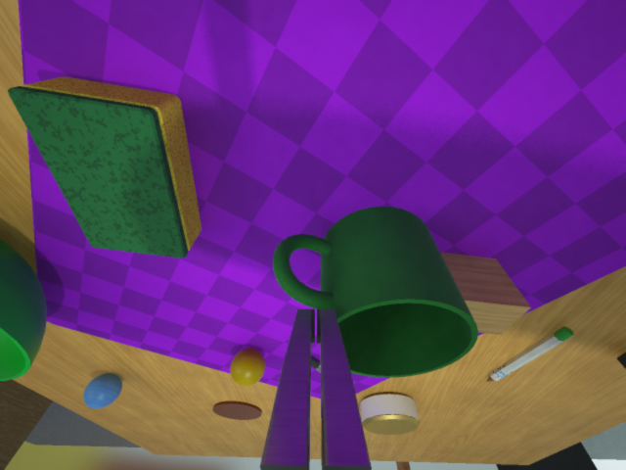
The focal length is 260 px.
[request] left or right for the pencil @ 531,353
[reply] right
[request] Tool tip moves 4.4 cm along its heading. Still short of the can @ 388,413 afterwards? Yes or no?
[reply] yes
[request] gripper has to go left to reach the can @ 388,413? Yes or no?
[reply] no
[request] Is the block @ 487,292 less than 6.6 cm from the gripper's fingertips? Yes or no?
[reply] no
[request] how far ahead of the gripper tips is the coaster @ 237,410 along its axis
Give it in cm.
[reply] 13.2 cm
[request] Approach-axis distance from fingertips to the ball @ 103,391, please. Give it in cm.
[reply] 9.2 cm
